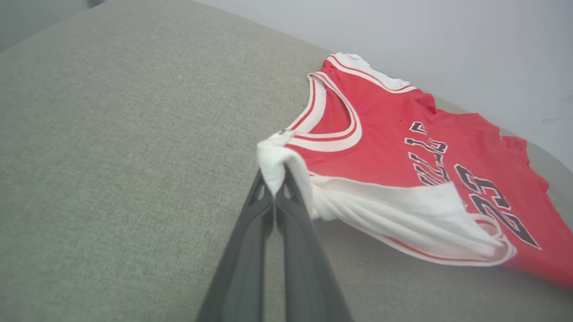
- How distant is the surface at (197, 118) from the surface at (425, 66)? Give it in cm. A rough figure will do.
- 65 cm
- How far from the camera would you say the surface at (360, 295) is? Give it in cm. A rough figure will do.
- 18 cm
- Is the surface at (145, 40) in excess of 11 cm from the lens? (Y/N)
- Y
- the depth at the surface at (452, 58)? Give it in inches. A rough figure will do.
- 23 in
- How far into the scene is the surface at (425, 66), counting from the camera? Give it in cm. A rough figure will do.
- 60 cm
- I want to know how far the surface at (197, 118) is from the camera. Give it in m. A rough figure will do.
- 0.22 m
